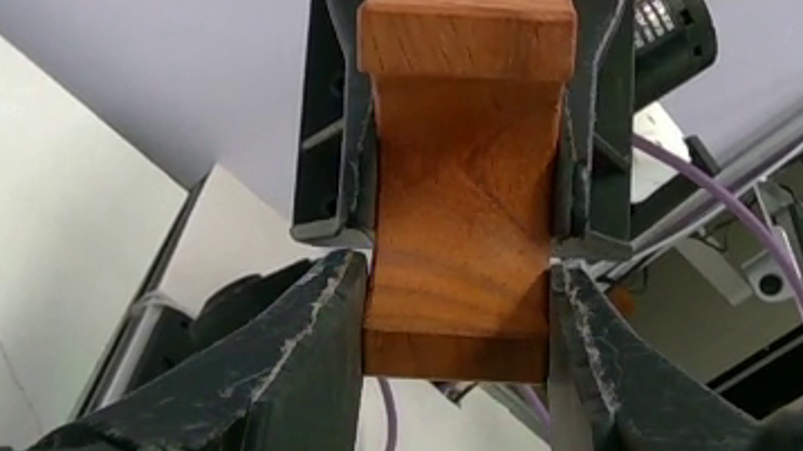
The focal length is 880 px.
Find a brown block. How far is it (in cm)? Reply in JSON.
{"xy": [469, 57], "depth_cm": 12.5}
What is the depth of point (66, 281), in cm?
55.5
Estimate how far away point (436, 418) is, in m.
0.812
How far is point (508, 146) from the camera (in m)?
0.142
